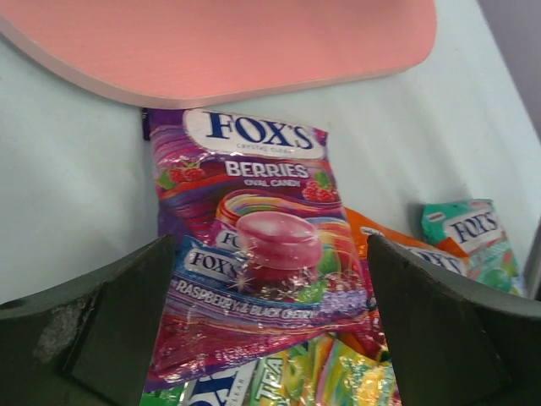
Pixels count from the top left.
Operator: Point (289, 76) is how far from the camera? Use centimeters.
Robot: 22.1 cm
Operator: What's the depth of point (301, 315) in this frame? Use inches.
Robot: 7.0 in
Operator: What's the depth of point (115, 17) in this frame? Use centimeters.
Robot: 16.3 cm
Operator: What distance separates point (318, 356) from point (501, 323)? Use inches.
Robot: 5.9 in
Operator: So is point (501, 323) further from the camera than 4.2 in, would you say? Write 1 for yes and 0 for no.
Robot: 0
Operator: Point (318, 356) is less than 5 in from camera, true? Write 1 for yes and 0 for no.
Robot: 0
